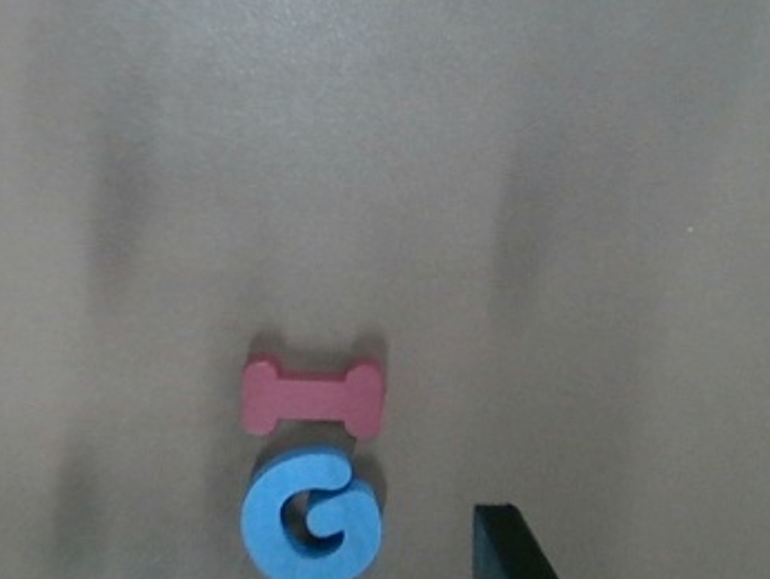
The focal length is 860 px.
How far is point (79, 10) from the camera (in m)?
0.197
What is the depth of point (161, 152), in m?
0.199
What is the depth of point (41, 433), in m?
0.204
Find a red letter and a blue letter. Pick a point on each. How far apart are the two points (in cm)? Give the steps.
Red letter: at (312, 397), depth ≈ 19.5 cm
Blue letter: at (312, 524), depth ≈ 19.7 cm
Offset in the image plane ≈ 3.0 cm
Depth offset = 19.7 - 19.5 = 0.2 cm
Distance = √(offset in the image plane² + depth offset²) = √(3.0² + 0.2²) = 3.0 cm
